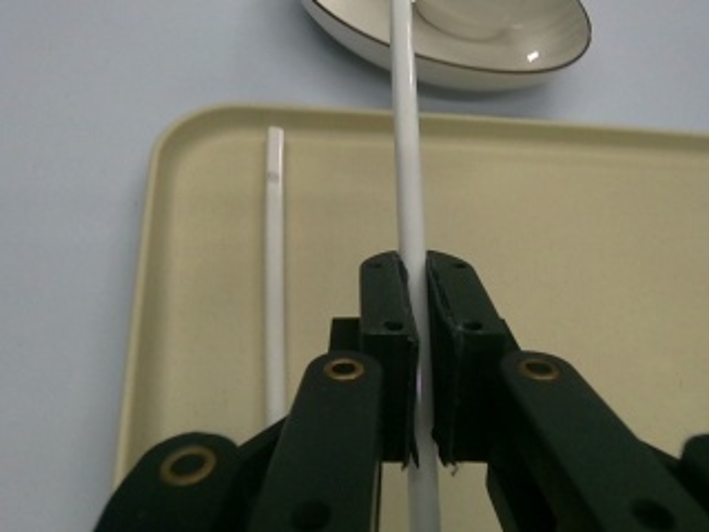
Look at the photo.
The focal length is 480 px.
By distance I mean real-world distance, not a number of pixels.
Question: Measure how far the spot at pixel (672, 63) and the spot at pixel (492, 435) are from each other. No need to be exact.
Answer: roughly 37 centimetres

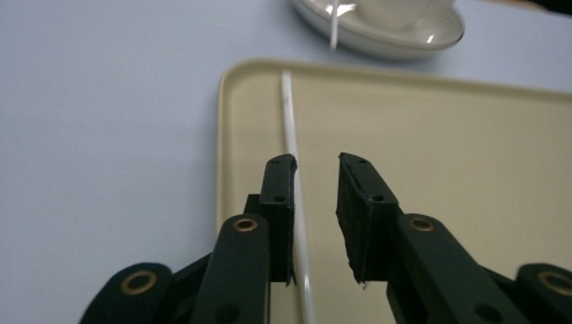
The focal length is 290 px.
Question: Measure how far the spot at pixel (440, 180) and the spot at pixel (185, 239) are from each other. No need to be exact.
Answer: roughly 16 centimetres

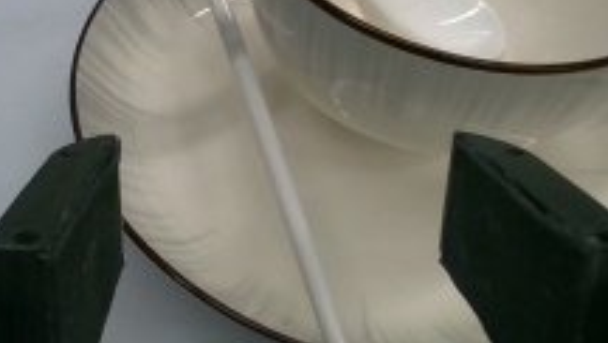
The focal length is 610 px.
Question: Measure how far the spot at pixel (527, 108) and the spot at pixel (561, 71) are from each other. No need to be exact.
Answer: roughly 1 centimetre

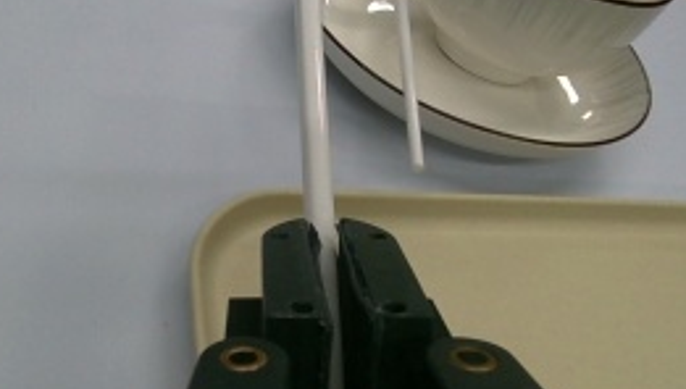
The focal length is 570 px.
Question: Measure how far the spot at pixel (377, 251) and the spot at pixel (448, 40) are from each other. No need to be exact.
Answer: roughly 22 centimetres

